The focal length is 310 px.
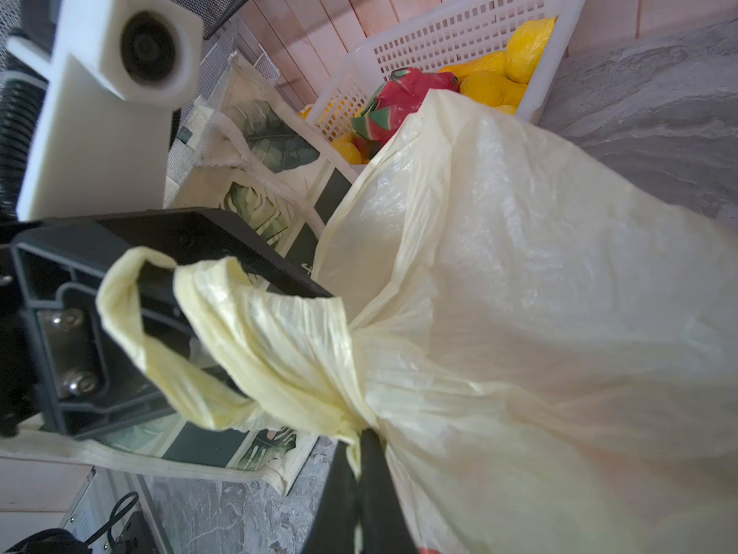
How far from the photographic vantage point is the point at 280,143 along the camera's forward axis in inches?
9.26

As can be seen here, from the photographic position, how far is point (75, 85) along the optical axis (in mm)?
92

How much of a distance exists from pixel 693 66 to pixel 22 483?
1.054 metres

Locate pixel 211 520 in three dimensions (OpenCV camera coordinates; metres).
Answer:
(-0.191, 0.274, 0.367)

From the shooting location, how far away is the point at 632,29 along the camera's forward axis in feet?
1.229

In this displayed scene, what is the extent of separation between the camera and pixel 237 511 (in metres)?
0.352

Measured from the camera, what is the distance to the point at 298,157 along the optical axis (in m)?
0.249

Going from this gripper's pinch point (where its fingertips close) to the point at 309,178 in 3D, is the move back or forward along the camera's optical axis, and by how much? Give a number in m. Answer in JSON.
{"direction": "forward", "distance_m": 0.162}

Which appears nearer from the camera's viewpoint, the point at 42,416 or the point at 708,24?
the point at 42,416

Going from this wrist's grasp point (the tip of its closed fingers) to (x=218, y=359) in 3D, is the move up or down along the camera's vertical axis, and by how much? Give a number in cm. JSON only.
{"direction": "up", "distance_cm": 2.8}

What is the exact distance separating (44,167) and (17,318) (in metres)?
0.046

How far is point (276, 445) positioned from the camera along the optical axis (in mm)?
318

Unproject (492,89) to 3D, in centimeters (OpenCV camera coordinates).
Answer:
(13.7, -19.6, 35.0)

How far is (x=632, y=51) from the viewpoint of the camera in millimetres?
349

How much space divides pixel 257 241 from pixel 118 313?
63mm

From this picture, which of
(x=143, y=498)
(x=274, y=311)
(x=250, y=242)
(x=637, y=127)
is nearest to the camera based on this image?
(x=274, y=311)

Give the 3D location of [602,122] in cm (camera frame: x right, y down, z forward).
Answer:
(24.0, -15.0, 33.1)

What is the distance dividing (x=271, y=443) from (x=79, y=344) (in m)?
0.259

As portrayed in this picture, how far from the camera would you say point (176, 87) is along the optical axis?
0.111m

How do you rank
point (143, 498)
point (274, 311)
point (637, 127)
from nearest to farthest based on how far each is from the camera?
point (274, 311)
point (637, 127)
point (143, 498)

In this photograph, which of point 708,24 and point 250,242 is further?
point 708,24

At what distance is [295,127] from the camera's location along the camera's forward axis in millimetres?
243

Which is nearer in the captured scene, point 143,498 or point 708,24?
point 708,24

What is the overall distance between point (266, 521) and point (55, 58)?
38.8cm

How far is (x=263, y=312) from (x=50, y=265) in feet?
0.210

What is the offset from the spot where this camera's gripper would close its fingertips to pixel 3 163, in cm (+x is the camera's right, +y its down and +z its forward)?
(-12.0, -8.6, 0.4)

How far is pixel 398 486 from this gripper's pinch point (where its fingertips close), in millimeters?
22
